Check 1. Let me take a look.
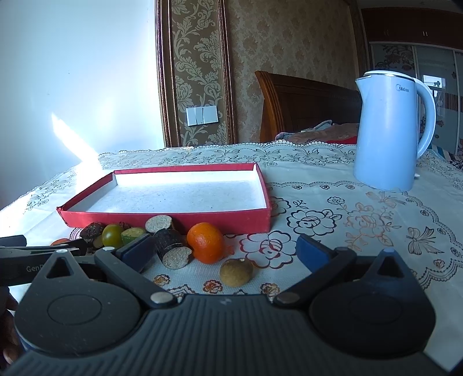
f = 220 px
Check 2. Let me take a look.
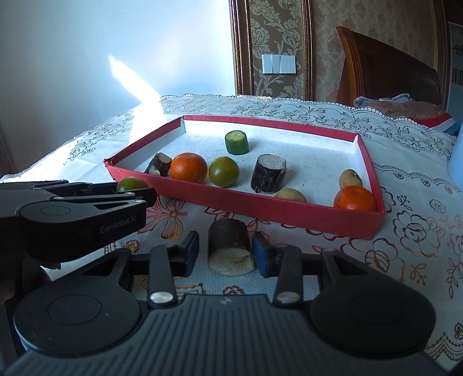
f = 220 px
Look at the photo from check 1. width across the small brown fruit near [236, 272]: 3 centimeters
